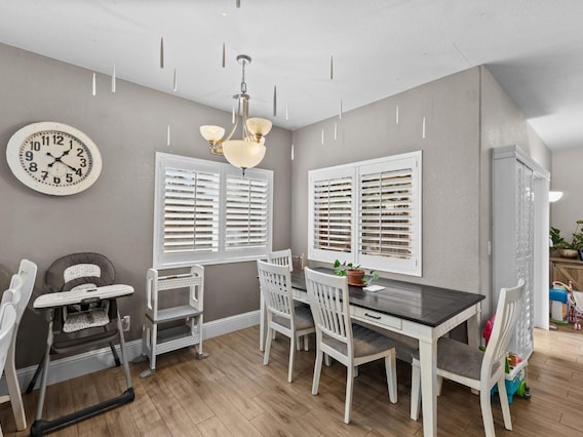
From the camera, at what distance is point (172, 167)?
3032mm

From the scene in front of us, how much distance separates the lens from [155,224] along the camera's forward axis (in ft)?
9.59

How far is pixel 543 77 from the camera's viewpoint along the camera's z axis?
2.64 meters

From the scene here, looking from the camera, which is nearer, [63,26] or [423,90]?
[63,26]

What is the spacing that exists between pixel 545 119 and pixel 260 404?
179 inches

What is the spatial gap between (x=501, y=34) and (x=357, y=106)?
4.77ft

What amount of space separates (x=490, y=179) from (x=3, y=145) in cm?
396

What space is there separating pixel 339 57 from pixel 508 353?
2750 millimetres

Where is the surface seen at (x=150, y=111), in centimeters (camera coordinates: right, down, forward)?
(-142, -108, 290)

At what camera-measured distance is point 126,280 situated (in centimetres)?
276

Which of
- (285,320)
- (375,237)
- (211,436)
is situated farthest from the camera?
(375,237)

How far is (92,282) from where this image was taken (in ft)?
7.89

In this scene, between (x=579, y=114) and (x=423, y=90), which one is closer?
(x=423, y=90)

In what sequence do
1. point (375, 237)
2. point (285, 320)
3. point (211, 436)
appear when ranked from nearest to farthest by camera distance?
1. point (211, 436)
2. point (285, 320)
3. point (375, 237)

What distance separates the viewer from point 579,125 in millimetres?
3866

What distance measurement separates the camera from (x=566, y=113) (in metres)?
3.47

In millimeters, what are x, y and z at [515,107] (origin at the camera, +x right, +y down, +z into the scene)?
(2474, -1232, 3247)

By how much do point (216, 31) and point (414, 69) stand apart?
166 centimetres

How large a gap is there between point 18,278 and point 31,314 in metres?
0.94

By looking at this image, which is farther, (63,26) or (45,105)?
(45,105)

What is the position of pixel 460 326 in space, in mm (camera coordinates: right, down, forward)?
(1455, 934, 2533)

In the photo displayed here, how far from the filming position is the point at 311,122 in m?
3.87

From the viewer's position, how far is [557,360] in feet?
9.39
